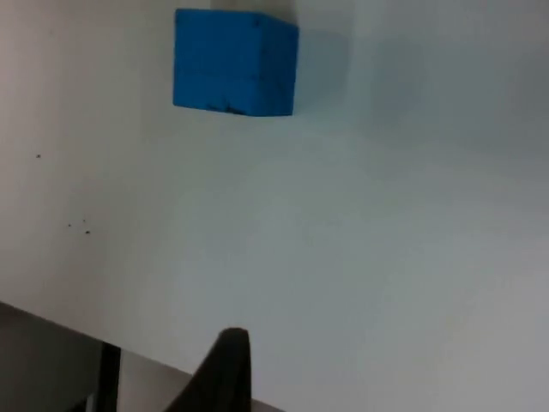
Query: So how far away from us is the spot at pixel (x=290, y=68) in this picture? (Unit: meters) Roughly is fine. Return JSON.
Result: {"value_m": 0.29}
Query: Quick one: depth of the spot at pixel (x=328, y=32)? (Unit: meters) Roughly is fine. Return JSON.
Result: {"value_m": 0.29}
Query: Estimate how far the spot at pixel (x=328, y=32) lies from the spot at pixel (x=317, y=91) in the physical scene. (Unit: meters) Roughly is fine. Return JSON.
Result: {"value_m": 0.03}
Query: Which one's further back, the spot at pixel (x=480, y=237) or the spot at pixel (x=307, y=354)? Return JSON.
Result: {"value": "spot at pixel (x=307, y=354)"}
